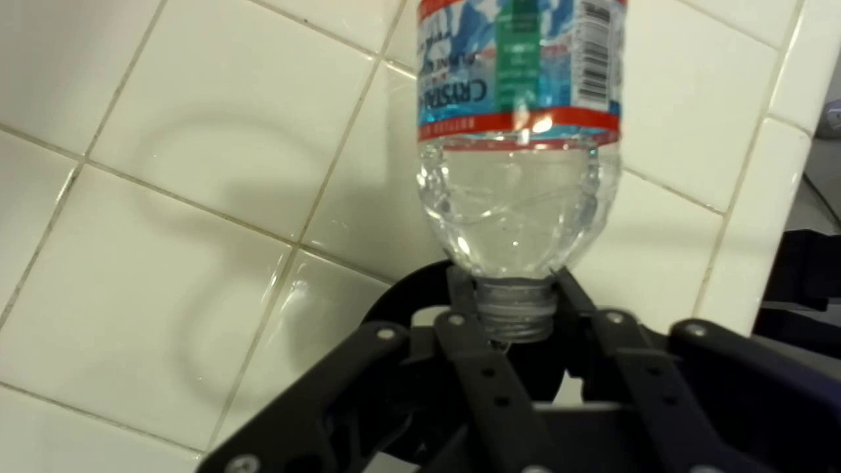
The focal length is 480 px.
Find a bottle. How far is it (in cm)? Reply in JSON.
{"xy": [521, 56], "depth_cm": 12.6}
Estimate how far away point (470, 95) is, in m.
0.13
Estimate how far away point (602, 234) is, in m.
0.27
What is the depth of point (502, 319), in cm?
14.7
